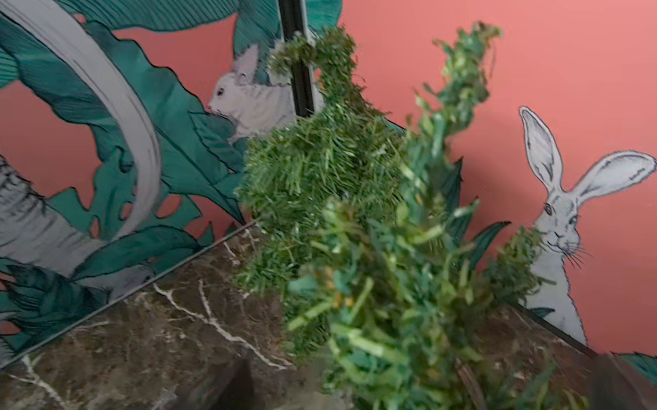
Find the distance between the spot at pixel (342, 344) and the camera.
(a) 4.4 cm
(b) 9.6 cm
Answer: (b)
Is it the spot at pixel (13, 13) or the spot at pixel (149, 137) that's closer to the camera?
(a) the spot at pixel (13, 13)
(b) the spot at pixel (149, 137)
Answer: (a)
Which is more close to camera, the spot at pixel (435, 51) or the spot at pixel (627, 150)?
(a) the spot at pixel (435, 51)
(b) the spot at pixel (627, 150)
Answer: (b)
